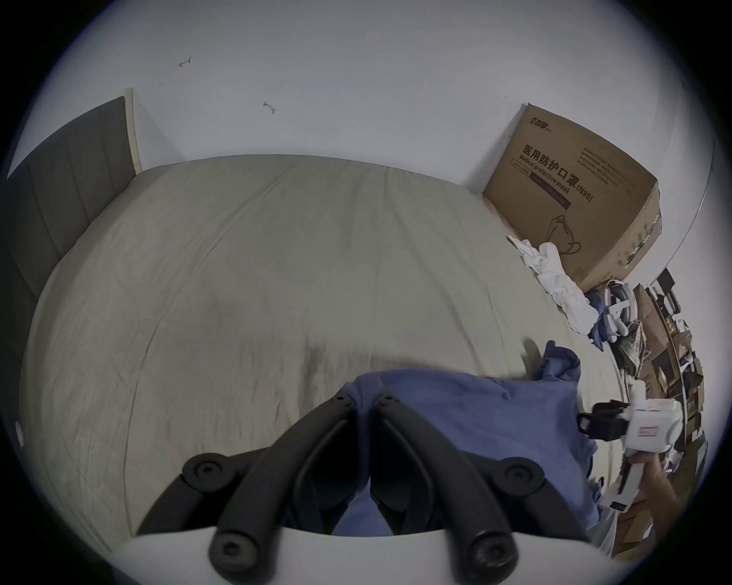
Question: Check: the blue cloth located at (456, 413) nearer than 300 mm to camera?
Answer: Yes.

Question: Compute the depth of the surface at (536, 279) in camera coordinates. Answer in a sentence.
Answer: The photo places the surface at (536, 279) at a depth of 470 mm.

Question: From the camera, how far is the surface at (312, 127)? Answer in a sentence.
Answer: Along the camera's viewing axis, the surface at (312, 127) is 579 mm out.

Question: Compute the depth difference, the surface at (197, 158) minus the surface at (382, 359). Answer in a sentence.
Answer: The distance from the camera to the surface at (197, 158) exceeds that to the surface at (382, 359) by 297 mm.

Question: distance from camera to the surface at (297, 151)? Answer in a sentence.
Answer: The surface at (297, 151) appears at a camera distance of 639 mm.

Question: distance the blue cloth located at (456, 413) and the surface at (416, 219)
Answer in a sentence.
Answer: The distance from the blue cloth located at (456, 413) to the surface at (416, 219) is 423 mm.

